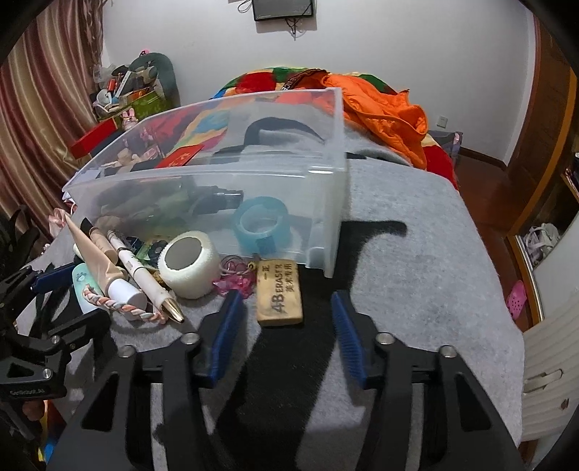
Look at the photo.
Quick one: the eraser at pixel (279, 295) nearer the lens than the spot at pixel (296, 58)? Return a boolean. True
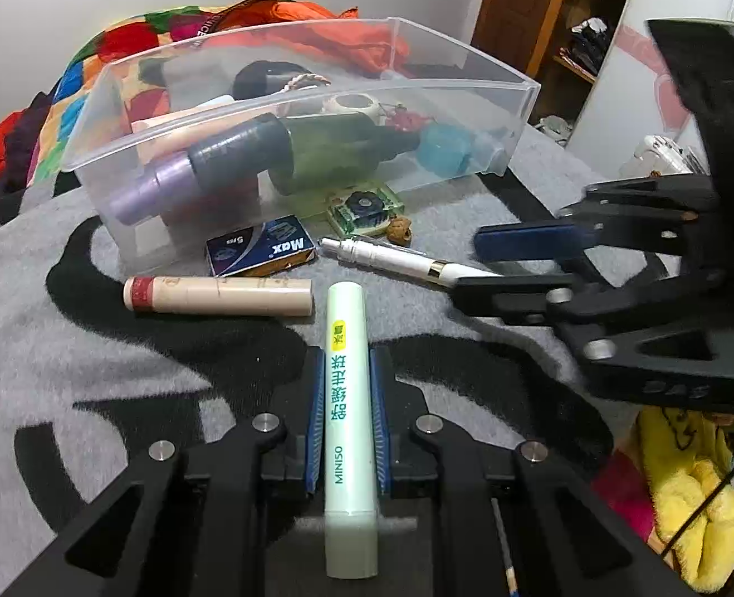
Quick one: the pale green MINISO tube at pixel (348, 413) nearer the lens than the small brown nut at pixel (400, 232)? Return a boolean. True
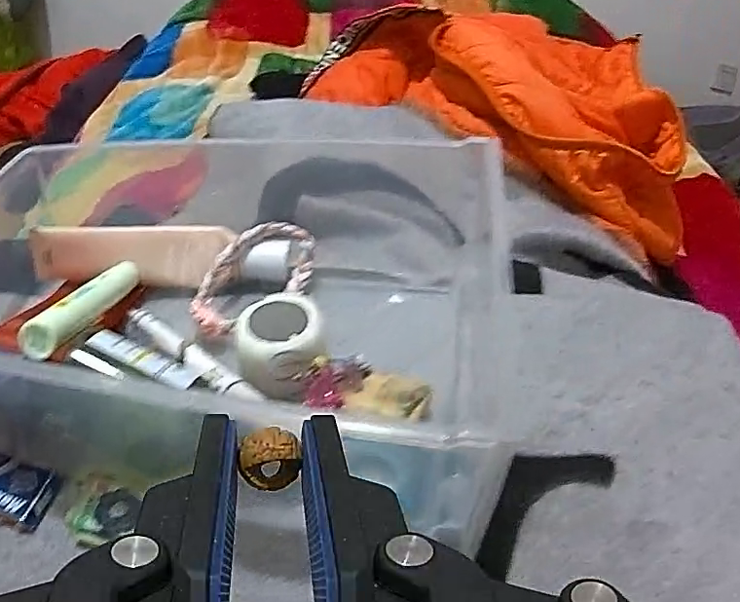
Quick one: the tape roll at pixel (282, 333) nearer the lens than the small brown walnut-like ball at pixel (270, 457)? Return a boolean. False
